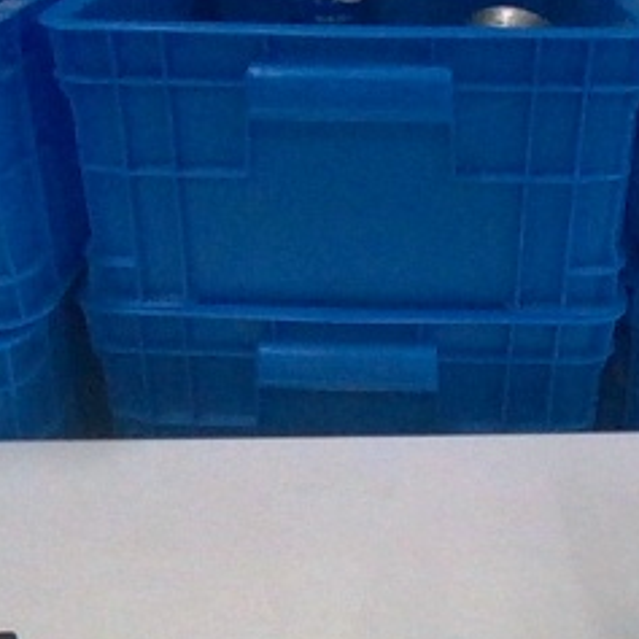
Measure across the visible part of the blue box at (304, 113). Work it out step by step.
True size ≈ 29.0 cm
Edges: (74, 113), (634, 113)
Size in pixels = 634 - 74 = 560 px
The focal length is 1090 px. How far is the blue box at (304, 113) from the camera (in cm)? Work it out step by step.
Distance from the camera = focal length * true size / size in pixels = 1090 * 29.0 / 560 = 56.4 cm
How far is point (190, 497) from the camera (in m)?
0.547
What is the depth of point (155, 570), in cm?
50.1
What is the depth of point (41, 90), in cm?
56.7
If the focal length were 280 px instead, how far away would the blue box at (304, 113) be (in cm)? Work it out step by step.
Distance from the camera = focal length * true size / size in pixels = 280 * 29.0 / 560 = 14.5 cm
